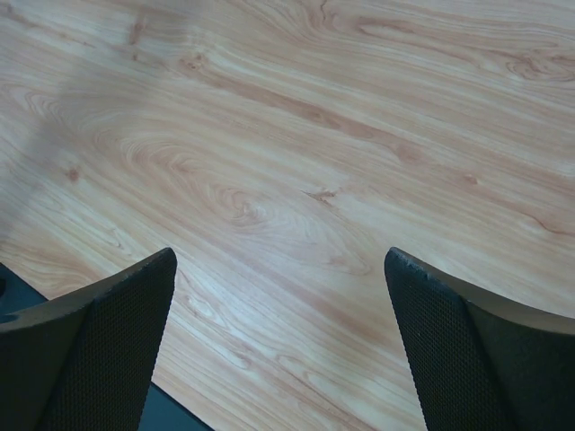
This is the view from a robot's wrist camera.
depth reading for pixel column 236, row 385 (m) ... 0.27
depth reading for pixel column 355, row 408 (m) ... 0.25
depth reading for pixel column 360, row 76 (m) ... 0.30
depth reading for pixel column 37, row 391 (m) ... 0.07
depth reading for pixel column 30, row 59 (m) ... 0.41
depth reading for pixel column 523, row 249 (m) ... 0.24
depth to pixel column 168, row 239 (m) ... 0.31
